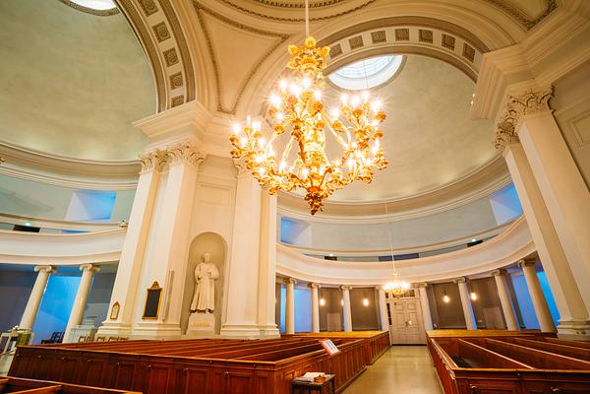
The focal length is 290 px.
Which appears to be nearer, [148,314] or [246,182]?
[148,314]

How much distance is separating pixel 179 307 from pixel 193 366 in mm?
3464

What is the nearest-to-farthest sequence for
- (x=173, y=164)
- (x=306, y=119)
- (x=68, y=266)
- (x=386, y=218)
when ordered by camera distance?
1. (x=306, y=119)
2. (x=173, y=164)
3. (x=68, y=266)
4. (x=386, y=218)

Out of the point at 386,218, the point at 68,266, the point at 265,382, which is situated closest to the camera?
the point at 265,382

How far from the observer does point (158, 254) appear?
6.25 m

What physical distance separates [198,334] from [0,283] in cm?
1058

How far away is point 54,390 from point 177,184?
5225 mm

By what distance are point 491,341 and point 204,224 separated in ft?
22.5

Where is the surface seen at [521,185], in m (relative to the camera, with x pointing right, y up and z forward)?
(4.47, 0.22, 5.67)

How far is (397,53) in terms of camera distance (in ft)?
26.3

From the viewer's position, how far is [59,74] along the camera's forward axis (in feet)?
36.9

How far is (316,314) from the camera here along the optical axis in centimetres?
1303

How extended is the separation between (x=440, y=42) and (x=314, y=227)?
10.4 metres

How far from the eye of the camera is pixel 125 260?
6.52m

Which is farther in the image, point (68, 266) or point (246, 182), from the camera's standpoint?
point (68, 266)

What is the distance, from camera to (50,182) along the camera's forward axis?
11750mm

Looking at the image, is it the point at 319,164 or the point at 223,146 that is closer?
the point at 319,164

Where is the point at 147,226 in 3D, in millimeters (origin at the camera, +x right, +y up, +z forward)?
(-3537, -693, 6871)

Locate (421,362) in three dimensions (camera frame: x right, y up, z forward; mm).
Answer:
(3393, -4449, 7719)

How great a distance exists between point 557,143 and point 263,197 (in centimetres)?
616

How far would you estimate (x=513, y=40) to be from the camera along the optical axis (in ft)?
18.8

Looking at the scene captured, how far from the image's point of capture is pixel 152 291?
5.90m

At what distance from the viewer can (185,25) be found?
708cm
